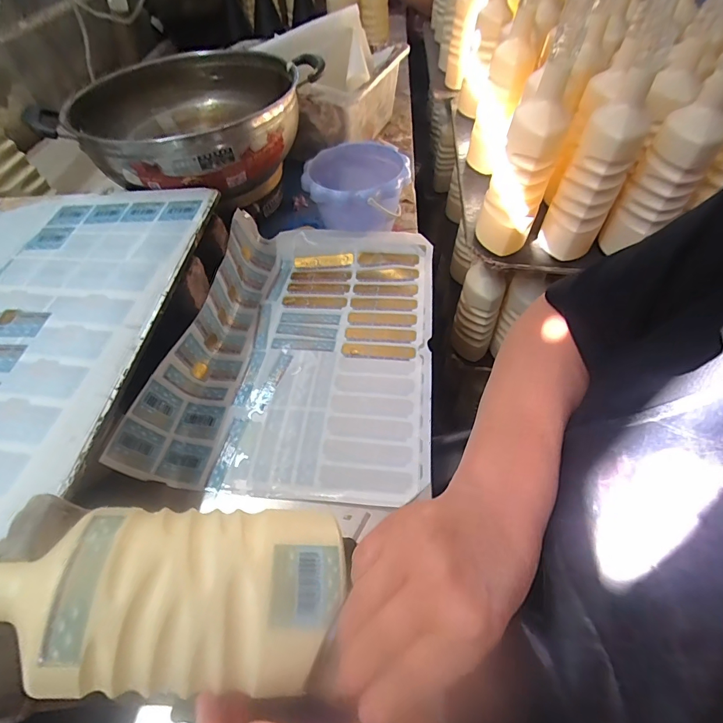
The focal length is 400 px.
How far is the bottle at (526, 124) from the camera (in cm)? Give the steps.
Edges: (577, 22), (494, 255)
Actual size ≈ 32.5 cm
Size in pixels = √((577 − 494)² + (255 − 22)²) = 247 px
Depth = focal length × actual size ÷ size in pixels = 400 × 32.5 ÷ 247 = 52.6 cm
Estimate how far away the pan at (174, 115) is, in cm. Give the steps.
Edges: (23, 113), (296, 127)
Actual size ≈ 42.3 cm
Size in pixels = √((296 − 23)² + (127 − 113)²) = 273 px
Depth = focal length × actual size ÷ size in pixels = 400 × 42.3 ÷ 273 = 62.0 cm
